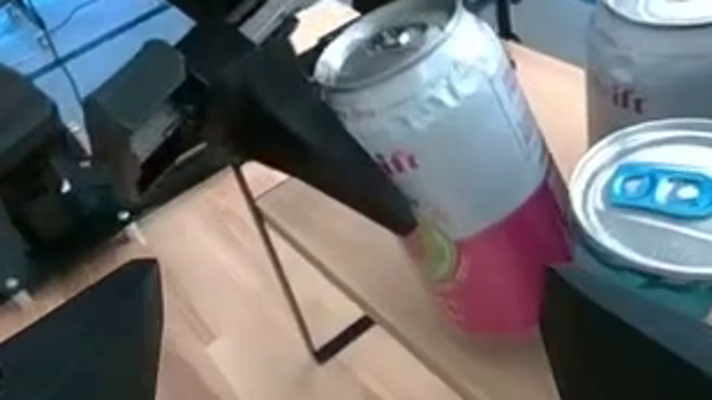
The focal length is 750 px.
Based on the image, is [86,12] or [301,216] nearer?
[301,216]

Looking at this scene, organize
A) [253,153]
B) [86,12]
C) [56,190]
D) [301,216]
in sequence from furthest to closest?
1. [86,12]
2. [56,190]
3. [301,216]
4. [253,153]

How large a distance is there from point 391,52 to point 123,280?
0.172 m

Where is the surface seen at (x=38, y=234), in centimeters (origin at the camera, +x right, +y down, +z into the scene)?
(-27.2, 3.0, 62.4)

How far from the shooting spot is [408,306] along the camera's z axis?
0.345m

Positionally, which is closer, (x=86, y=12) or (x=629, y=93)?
(x=629, y=93)

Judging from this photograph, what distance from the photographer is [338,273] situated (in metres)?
0.368

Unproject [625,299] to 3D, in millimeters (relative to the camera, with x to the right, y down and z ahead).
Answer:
(33, 12, 95)

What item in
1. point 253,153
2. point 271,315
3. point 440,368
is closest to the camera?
point 253,153

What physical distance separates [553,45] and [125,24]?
1671mm

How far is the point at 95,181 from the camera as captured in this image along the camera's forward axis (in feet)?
2.126

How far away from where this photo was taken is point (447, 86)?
0.237 meters

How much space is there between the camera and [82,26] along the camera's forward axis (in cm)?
298.0

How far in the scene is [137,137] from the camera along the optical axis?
0.213 m

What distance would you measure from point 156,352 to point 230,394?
1.409 ft

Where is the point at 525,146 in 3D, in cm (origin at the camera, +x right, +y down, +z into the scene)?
(5.7, -1.8, 25.6)

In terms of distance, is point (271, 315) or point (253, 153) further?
point (271, 315)

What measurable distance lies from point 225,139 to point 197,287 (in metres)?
0.360

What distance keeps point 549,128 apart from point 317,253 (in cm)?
14.4

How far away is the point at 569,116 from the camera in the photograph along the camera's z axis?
0.416 m

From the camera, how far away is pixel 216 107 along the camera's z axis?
0.762 ft

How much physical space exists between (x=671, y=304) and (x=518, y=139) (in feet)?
0.309

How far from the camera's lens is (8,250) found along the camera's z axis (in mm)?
633
